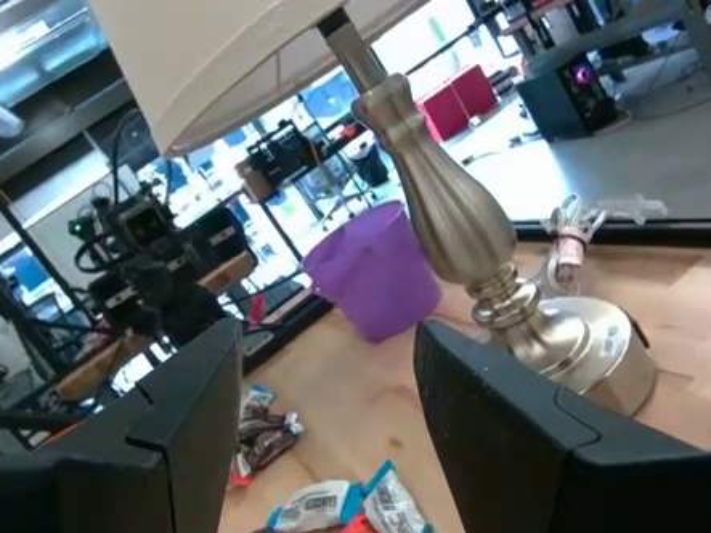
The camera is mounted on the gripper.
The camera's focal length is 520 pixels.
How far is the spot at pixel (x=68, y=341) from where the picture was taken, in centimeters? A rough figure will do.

190 cm

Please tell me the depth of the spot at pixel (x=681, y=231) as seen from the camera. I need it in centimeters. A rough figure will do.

45 cm

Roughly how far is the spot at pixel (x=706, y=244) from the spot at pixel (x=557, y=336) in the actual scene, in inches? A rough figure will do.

7 in

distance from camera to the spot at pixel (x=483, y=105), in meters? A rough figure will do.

4.51 m

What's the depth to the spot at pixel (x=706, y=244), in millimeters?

437 mm

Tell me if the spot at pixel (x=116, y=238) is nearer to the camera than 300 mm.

no

